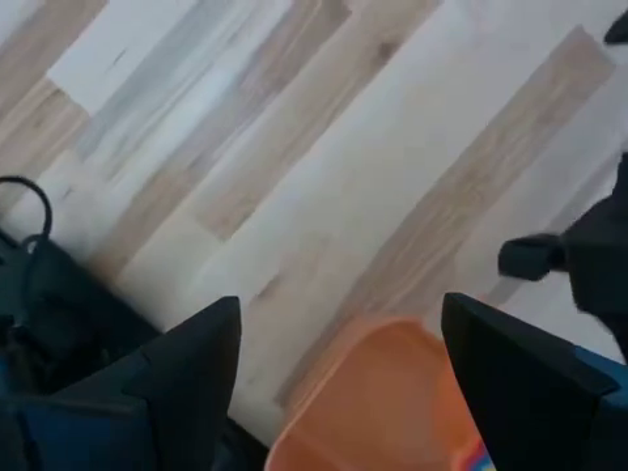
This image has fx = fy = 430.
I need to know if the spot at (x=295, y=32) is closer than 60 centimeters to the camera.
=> Yes.
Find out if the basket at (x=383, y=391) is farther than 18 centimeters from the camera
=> Yes.
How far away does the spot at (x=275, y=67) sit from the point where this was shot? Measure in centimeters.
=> 30.7 centimeters.
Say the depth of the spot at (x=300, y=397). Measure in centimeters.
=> 31.6 centimeters.
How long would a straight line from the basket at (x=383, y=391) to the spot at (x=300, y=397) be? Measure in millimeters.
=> 67 millimeters.
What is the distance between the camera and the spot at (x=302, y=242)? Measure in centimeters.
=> 31.8 centimeters.
